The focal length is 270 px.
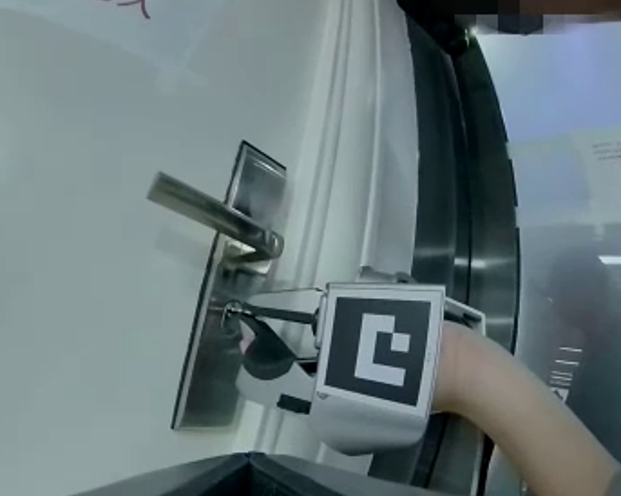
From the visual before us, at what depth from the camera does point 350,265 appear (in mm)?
368

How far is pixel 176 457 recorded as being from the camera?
19.5 cm

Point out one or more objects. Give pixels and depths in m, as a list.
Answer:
- steel lock plate (219, 344): 0.255 m
- lever handle (209, 209): 0.217 m

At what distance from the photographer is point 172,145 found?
265 mm

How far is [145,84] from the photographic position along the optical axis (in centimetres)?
25.4

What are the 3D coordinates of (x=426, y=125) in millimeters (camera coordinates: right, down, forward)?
(299, -318, 714)

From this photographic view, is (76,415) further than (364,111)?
No

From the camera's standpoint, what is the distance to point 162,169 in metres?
0.25

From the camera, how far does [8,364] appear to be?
0.380ft

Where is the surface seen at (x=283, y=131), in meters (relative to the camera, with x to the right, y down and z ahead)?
(-0.033, -0.164, 0.387)

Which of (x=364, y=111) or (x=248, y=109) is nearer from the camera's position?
(x=248, y=109)

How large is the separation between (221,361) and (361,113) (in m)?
0.44

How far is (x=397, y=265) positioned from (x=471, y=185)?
1.177ft

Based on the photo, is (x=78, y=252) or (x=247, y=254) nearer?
(x=78, y=252)

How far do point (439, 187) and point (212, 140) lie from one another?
0.51m

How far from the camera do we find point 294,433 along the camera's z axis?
0.876 feet

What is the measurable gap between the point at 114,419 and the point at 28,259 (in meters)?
0.16

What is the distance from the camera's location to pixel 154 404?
0.642ft
